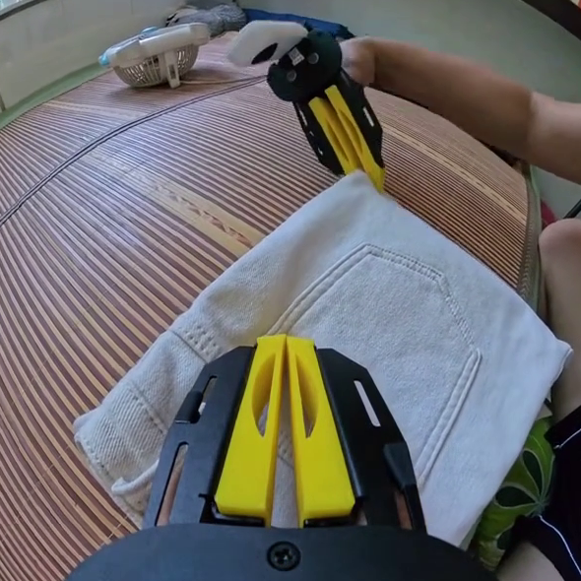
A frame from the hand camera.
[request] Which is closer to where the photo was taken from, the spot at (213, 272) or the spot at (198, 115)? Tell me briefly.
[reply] The closer one is the spot at (213, 272).
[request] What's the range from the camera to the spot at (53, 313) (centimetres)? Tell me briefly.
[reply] I'd estimate 27.7 cm.
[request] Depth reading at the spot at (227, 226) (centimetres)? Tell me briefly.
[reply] Roughly 37.6 cm.
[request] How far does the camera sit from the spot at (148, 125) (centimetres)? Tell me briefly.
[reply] About 55.2 cm from the camera.
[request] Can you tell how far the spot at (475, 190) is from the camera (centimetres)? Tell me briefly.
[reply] 57.9 cm, roughly.
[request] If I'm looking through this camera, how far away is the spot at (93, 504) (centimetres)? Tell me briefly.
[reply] Estimated at 17.3 cm.
